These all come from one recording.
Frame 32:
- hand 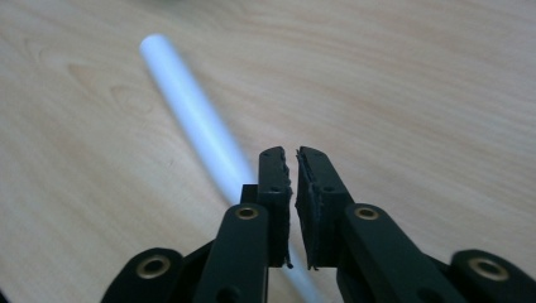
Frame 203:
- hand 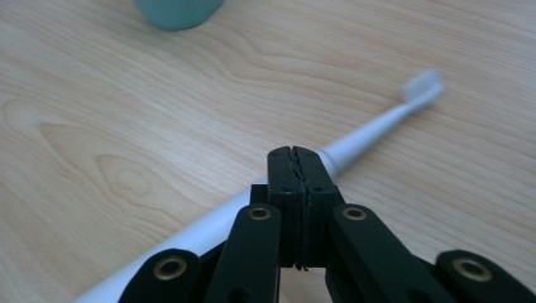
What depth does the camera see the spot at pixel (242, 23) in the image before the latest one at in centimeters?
Maybe 23.3 centimeters.

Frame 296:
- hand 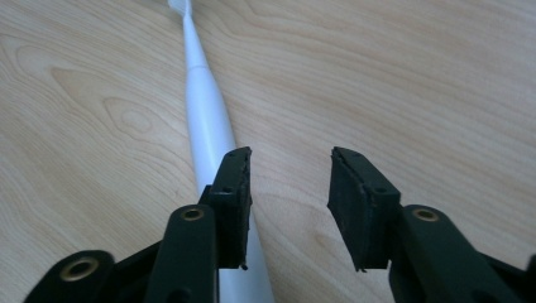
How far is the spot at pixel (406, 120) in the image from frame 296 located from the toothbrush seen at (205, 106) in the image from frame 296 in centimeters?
Around 12.0 centimeters, point to point.

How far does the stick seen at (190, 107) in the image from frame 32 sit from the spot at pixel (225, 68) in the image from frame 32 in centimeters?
Estimated: 5.1 centimeters.

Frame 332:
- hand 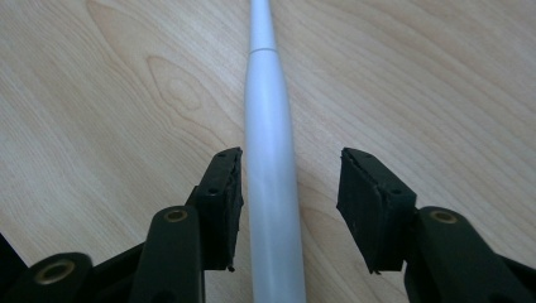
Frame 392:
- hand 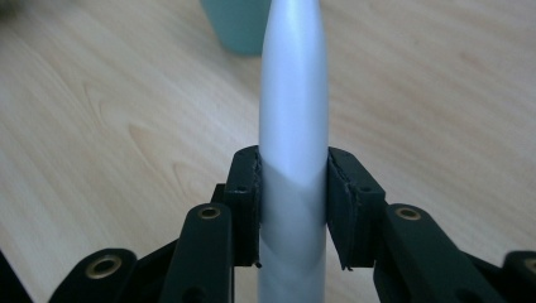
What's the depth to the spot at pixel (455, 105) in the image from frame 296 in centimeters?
Looks like 16.7 centimeters.

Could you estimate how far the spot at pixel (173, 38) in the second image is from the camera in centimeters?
Close to 21.4 centimeters.

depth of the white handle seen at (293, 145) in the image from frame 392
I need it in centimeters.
Maybe 8.7 centimeters.

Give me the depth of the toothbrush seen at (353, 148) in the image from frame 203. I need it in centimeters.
About 15.5 centimeters from the camera.

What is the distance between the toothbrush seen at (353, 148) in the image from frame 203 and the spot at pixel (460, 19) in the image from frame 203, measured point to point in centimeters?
approx 13.5 centimeters

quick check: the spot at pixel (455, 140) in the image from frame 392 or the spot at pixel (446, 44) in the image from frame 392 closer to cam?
The spot at pixel (455, 140) in the image from frame 392, by the look of it.

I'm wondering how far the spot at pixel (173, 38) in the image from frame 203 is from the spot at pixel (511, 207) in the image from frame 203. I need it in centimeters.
Somewhere around 24.0 centimeters.

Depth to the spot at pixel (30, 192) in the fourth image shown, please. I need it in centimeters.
About 15.8 centimeters.

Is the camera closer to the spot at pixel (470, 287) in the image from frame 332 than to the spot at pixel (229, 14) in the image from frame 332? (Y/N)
Y.

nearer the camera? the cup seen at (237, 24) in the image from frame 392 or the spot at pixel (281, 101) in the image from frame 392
I'd say the spot at pixel (281, 101) in the image from frame 392.

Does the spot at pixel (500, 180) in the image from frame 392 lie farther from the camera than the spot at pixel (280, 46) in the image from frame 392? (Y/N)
Y.

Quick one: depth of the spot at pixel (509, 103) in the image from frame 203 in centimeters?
The camera is 16.1 centimeters from the spot at pixel (509, 103) in the image from frame 203.

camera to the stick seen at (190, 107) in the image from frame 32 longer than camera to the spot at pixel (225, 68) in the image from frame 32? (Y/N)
N.

